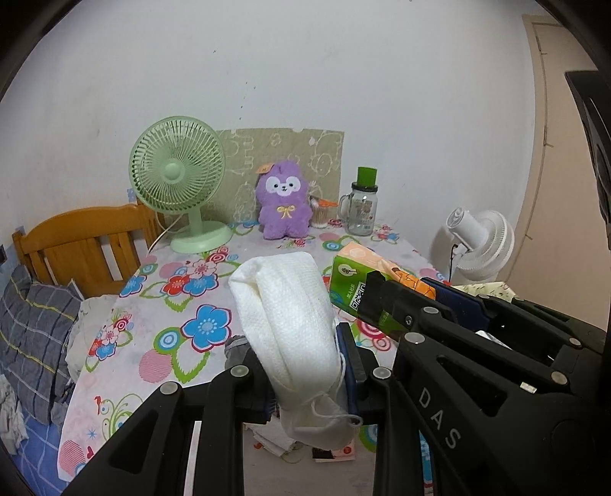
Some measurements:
(1) What depth would a depth sensor at the camera report for the floral table @ (x=168, y=304)? Use cm. Number only.
Solution: 36.8
(2) Check: the folded white cloth @ (x=290, y=313) nearer than 5cm to camera?
Solution: no
(3) How far is the surface at (x=179, y=252) from me, looking through this camera? Use cm. Number only.
Solution: 53.1
(4) Give the range difference of the surface at (x=139, y=352) relative to the surface at (x=390, y=322). Use cm. Number only.
Solution: 14.5
(5) Could you work out the distance between the folded white cloth @ (x=290, y=313) and the floral table @ (x=168, y=304)? Use cm. Number only.
Solution: 38.3
(6) What's the as-the-crow-flies distance from the surface at (x=139, y=352) to the surface at (x=375, y=165)? Use cm. Number only.
Solution: 77.9
(7) Find the distance between the surface at (x=349, y=121) and the camera. Use cm. Number only.
Solution: 60.2
(8) I'd like the distance from the camera to the surface at (x=458, y=332). Use cm. Number only.
Solution: 6.6
